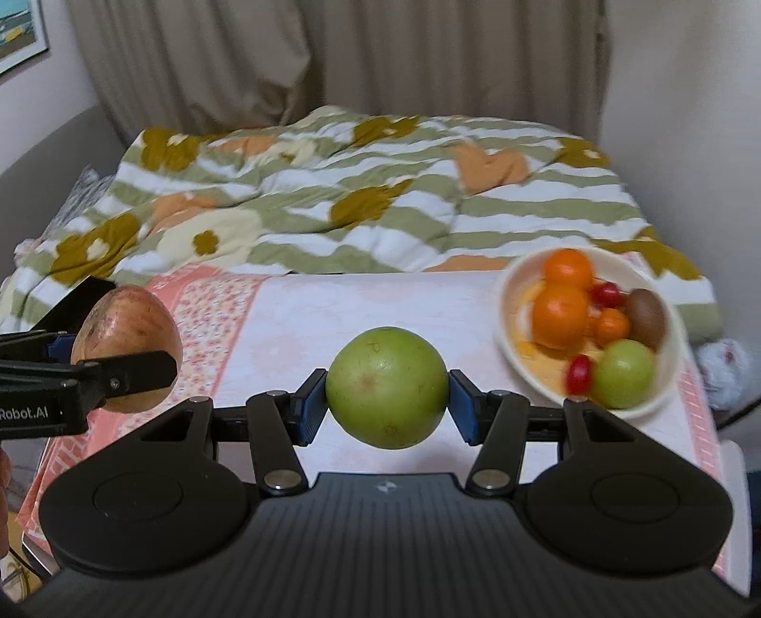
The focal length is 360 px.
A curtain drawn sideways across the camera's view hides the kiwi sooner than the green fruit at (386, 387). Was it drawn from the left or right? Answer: right
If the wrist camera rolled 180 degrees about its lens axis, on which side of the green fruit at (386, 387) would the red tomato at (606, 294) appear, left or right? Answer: left
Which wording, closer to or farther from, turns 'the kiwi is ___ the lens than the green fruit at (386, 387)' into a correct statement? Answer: farther from
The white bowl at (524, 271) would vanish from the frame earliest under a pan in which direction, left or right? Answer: left
